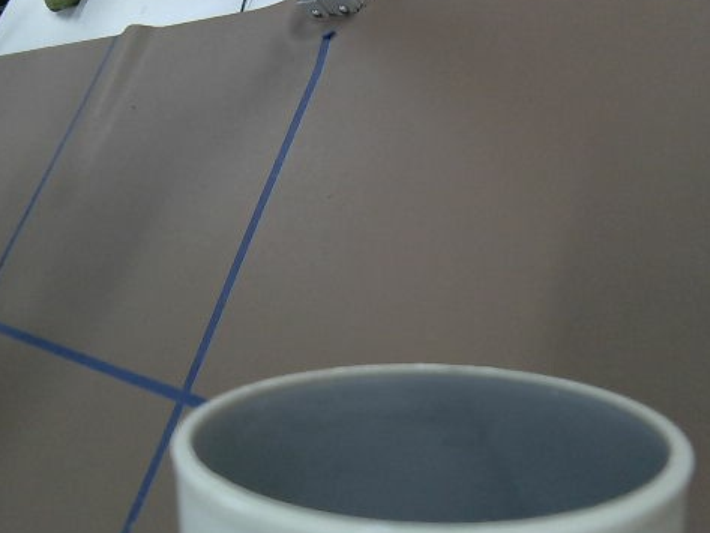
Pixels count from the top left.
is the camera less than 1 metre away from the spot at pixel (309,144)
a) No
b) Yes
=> b
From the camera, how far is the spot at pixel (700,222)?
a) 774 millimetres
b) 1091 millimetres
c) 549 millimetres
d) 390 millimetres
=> d
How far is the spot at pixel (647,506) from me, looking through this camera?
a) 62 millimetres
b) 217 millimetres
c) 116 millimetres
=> c
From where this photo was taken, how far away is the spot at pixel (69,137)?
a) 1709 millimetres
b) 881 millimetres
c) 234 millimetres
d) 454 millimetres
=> b
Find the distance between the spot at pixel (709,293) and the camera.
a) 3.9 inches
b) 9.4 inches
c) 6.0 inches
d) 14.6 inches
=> d
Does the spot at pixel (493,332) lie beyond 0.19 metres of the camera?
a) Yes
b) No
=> a
